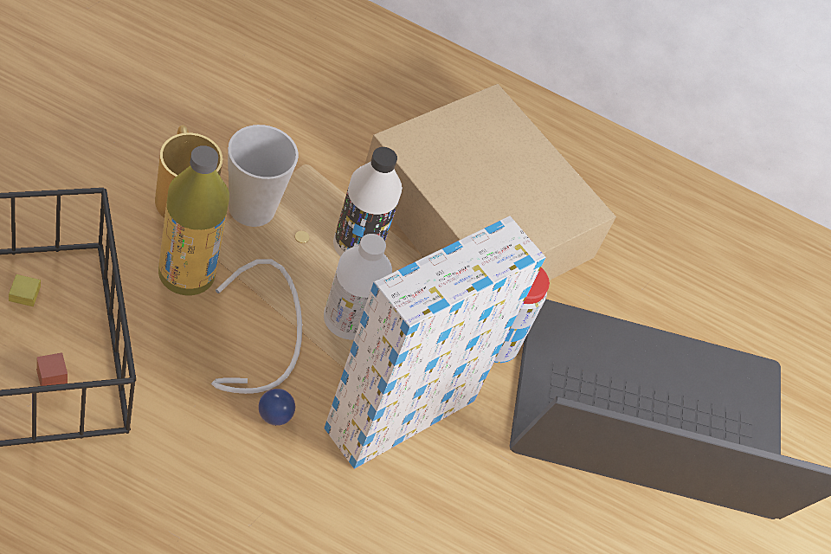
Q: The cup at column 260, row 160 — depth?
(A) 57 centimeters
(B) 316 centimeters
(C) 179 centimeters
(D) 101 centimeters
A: (C) 179 centimeters
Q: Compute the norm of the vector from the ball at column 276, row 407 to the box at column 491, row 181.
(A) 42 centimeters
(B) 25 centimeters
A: (A) 42 centimeters
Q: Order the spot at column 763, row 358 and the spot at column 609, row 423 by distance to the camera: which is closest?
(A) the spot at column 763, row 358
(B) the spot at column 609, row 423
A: (B) the spot at column 609, row 423
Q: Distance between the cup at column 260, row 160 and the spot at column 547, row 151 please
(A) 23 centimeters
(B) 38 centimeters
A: (B) 38 centimeters
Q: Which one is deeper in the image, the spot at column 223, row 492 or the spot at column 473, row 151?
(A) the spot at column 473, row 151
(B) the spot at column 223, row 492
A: (A) the spot at column 473, row 151
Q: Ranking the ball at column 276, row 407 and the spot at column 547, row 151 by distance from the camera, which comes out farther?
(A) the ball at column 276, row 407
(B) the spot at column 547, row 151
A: (B) the spot at column 547, row 151
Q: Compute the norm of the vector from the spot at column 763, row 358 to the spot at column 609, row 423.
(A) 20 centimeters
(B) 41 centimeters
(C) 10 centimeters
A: (B) 41 centimeters
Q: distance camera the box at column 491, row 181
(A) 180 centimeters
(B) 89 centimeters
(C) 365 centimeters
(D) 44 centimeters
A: (A) 180 centimeters
